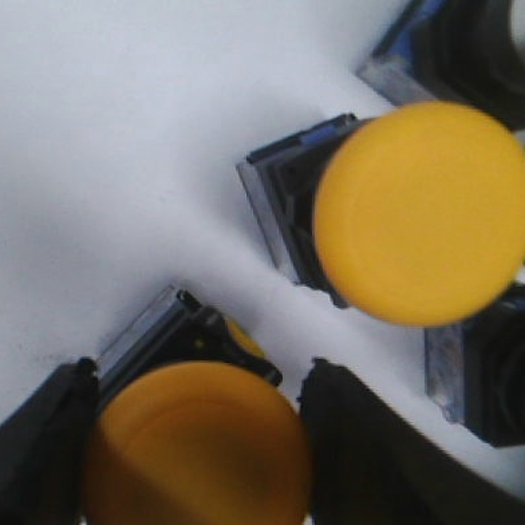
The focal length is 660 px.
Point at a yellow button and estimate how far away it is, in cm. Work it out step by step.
Position in the image: (427, 212)
Edge pixels: (425, 102), (425, 326)
Apparent span = 326 - 102 = 224 px
True span ≈ 3.8 cm
Depth = focal length × true span / apparent span = 660 × 3.8 / 224 = 11.2 cm
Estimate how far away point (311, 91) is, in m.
0.180
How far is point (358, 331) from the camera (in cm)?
19.2
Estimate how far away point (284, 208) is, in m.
0.147
